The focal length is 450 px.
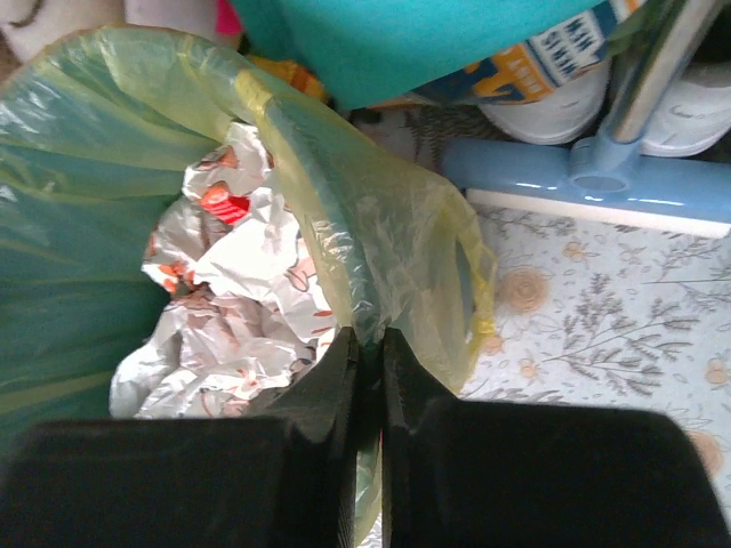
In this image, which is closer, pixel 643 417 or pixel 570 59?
pixel 643 417

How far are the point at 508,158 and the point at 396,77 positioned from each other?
17.4cm

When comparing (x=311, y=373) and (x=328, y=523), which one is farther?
(x=311, y=373)

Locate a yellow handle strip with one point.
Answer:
[480, 274]

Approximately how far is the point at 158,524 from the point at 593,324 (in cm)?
40.0

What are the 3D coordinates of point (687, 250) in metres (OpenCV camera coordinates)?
(0.253, -0.024, 0.346)

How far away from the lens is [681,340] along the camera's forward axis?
35.0 cm

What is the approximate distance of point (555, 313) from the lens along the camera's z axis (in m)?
0.382

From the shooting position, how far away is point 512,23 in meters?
0.156

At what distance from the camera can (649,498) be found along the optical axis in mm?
29

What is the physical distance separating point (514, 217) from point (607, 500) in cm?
38.6

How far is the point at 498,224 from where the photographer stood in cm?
39.6

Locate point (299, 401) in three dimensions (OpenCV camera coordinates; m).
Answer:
(-0.013, 0.023, 0.085)

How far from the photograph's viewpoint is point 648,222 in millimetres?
331

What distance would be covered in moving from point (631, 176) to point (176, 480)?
12.39 inches

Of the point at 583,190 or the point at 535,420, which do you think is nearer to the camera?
the point at 535,420

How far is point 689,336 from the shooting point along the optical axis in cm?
34.8

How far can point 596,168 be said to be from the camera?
0.896 ft
